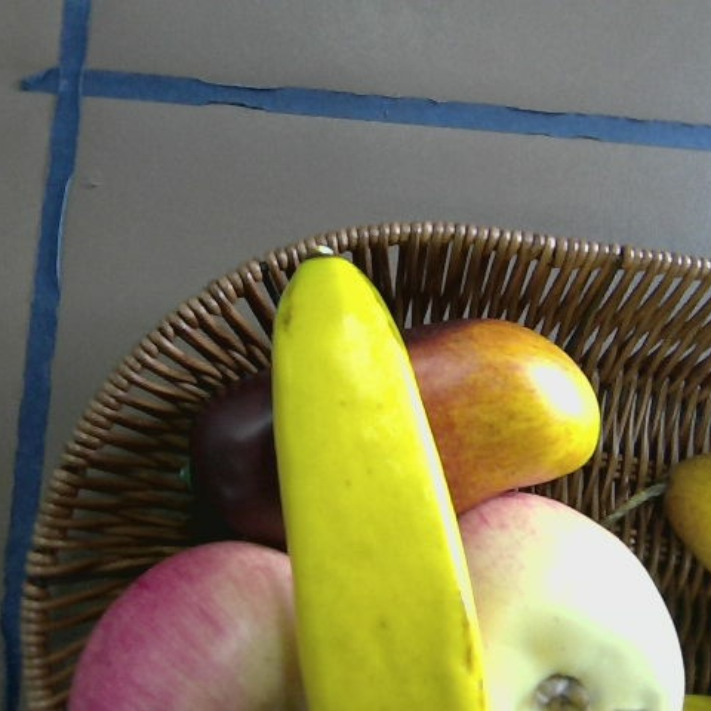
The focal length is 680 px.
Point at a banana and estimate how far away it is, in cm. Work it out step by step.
Location: (385, 618)
Edge pixels: (282, 496), (443, 478)
Apparent size = √((443 − 282)² + (496 − 478)²) = 162 px
Actual size ≈ 3.5 cm
Depth = focal length × actual size / apparent size = 680 × 3.5 / 162 = 14.7 cm
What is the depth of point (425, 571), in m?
0.14
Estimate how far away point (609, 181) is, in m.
0.26
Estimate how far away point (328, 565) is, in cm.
14.0
